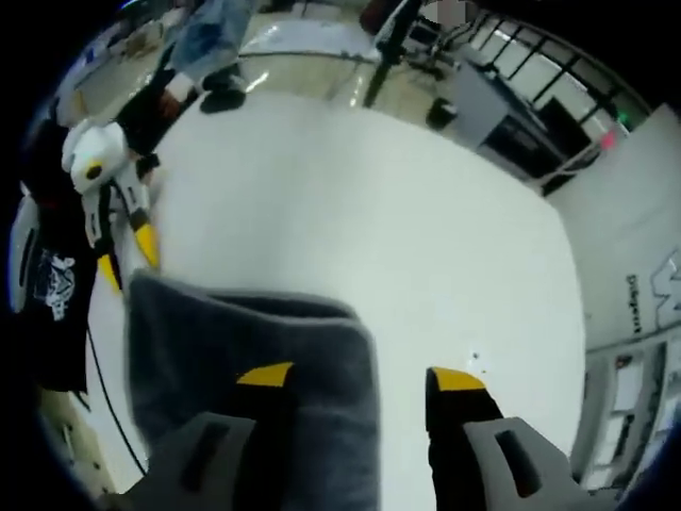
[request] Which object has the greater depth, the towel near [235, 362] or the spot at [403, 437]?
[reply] spot at [403, 437]
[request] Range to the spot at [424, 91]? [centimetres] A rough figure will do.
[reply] 223
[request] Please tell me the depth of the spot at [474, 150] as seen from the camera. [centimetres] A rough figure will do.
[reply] 167
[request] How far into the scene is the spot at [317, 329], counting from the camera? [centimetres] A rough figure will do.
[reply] 22
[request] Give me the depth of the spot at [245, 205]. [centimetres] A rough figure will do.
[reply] 26
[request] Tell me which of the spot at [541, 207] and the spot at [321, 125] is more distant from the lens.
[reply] spot at [541, 207]
